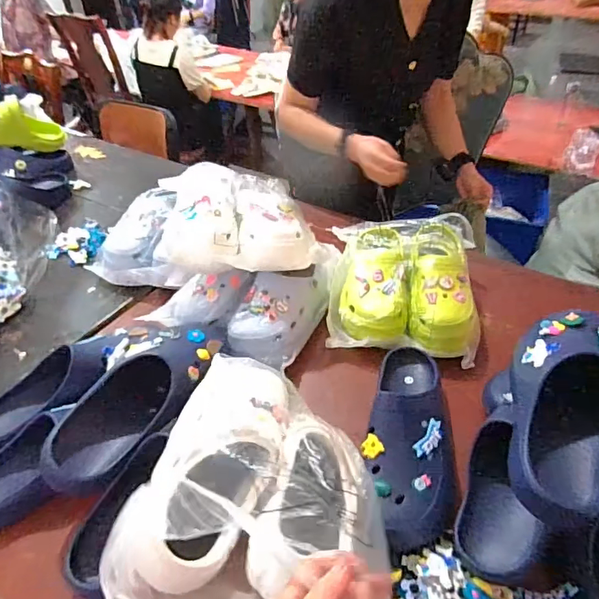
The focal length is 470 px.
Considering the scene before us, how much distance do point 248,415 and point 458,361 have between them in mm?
414

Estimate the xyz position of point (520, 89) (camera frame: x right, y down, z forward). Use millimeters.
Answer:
(1158, -1097, 2479)

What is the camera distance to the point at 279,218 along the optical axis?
2.574ft

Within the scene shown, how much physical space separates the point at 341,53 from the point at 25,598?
3.607ft

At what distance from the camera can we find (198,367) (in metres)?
0.667

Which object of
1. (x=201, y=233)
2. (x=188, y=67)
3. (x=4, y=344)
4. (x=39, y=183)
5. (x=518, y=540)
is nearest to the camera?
(x=518, y=540)

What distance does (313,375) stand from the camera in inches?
30.60

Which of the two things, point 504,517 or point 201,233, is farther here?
point 201,233

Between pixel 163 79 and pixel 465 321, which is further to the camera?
pixel 163 79

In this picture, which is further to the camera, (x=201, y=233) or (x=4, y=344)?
(x=4, y=344)

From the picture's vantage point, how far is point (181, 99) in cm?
254.8

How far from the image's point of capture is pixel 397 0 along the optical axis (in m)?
0.991

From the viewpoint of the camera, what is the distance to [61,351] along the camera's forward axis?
693 mm

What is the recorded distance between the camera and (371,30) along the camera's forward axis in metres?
1.024

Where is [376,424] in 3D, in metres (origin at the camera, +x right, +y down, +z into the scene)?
(0.099, 0.159, 0.604)

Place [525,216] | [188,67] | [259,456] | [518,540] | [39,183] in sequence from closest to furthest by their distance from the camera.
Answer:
[259,456] < [518,540] < [39,183] < [525,216] < [188,67]

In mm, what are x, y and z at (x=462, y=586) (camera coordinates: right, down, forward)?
(175, 308, 510)

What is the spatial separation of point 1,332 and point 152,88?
197.0 cm

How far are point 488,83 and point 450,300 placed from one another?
3.398 ft

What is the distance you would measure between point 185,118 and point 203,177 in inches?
78.55

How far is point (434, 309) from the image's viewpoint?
75.4 cm

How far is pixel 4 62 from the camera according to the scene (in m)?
1.977

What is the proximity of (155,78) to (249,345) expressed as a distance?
2158mm
